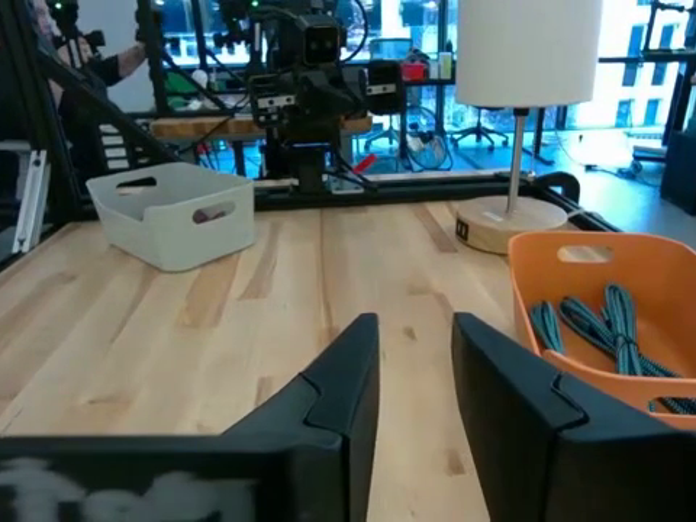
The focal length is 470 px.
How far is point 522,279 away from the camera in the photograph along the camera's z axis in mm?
407

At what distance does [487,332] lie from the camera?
9.4 cm

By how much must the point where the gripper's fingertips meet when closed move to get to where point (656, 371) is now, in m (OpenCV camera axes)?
(0.198, 0.060, 0.207)

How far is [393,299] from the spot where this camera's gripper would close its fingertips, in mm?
364

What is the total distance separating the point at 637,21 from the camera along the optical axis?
3815 mm

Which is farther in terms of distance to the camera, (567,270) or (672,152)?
(672,152)

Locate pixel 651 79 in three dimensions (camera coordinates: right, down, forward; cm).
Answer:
(267.8, -160.5, 394.0)

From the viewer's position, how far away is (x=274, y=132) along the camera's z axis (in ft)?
1.967

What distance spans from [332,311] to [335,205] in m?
0.323

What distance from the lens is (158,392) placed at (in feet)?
1.177

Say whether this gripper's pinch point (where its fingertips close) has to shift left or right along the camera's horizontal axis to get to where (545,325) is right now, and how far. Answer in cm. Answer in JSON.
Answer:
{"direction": "right", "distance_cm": 14.8}

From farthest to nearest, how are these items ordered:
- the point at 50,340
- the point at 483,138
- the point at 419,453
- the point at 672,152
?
the point at 483,138, the point at 672,152, the point at 50,340, the point at 419,453

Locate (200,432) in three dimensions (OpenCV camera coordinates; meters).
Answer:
(-0.097, 0.113, 0.319)

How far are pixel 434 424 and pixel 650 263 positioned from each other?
0.782 feet

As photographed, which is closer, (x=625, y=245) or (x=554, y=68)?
(x=625, y=245)

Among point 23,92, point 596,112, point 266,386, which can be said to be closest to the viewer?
point 266,386

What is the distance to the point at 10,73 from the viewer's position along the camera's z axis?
2.082 ft

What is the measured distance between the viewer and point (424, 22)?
4314 mm

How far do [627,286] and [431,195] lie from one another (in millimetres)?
396

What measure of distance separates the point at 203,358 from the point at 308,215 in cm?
36.2

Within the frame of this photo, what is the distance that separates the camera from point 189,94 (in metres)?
2.114

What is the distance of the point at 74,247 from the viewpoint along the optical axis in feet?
2.089

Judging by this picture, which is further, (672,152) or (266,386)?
(672,152)

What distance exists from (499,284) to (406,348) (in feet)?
0.504

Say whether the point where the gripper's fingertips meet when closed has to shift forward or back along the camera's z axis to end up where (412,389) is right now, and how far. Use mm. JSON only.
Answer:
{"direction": "forward", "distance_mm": 239}

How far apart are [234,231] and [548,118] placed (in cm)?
490.7

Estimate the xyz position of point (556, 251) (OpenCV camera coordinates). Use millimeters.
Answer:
(183, -8, 403)
